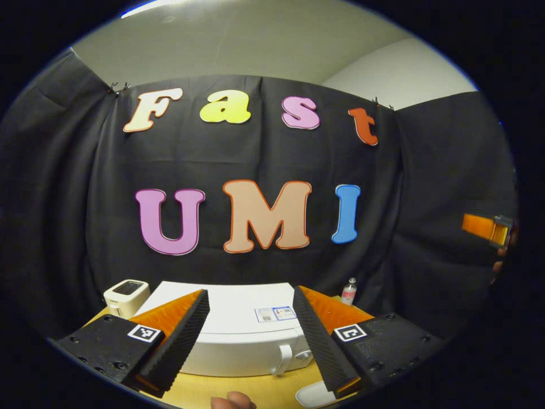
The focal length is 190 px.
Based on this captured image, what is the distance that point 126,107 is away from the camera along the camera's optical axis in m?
0.58

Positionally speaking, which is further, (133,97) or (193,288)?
(133,97)

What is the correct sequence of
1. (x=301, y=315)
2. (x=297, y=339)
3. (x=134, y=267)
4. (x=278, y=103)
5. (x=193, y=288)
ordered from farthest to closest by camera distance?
1. (x=278, y=103)
2. (x=134, y=267)
3. (x=193, y=288)
4. (x=297, y=339)
5. (x=301, y=315)

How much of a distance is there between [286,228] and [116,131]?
0.92 m

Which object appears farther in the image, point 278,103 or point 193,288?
point 278,103

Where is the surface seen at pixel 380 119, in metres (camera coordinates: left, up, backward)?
(-0.638, 0.545, -0.794)

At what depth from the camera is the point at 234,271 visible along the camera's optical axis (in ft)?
2.03

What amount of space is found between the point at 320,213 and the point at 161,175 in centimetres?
63.7

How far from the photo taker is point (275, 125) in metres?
0.68

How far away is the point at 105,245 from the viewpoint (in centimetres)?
48.7

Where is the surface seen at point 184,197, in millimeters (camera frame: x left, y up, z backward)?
(308, 27, -583)

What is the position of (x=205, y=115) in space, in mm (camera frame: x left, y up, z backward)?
(273, 443, -658)

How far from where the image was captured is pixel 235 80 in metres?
0.70

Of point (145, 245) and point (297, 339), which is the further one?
point (145, 245)

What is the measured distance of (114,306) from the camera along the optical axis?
0.28 meters

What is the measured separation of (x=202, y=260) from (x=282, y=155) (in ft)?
1.76

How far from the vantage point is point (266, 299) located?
1.285 ft

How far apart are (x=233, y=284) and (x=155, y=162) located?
0.62 metres

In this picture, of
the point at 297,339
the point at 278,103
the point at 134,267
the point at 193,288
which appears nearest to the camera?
the point at 297,339

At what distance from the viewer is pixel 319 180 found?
70.2 centimetres

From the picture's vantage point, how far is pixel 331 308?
3.82 inches

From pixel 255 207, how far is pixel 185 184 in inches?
10.60

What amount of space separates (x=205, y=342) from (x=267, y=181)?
585mm
